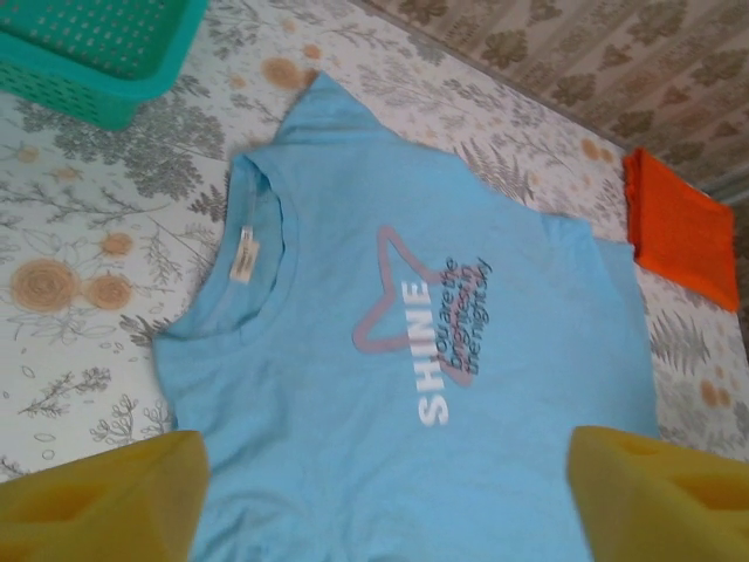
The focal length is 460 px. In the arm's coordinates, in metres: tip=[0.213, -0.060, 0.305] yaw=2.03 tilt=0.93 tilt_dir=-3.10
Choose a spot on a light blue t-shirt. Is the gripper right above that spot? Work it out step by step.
Light blue t-shirt: at (386, 392)
Where the gripper would land: (194, 457)
Offset right in the picture ≈ 0.163 m
Offset up in the picture ≈ 0.056 m
Picture right, in the arm's axes = (cos(yaw), sin(yaw)) = (cos(2.03), sin(2.03)) = (-0.443, 0.896)
Picture up, in the arm's axes = (-sin(yaw), cos(yaw)) = (-0.896, -0.443)
Move = offset right · picture right + offset up · picture up = 0.163 · (-0.443, 0.896) + 0.056 · (-0.896, -0.443) = (-0.122, 0.121) m
Target = tip + move = (0.213, -0.060) + (-0.122, 0.121) = (0.091, 0.061) m
Distance to move = √((-0.122)² + 0.121²) = 0.172 m
Lined up (within 0.02 m)? 0.172 ≥ 0.02, so no
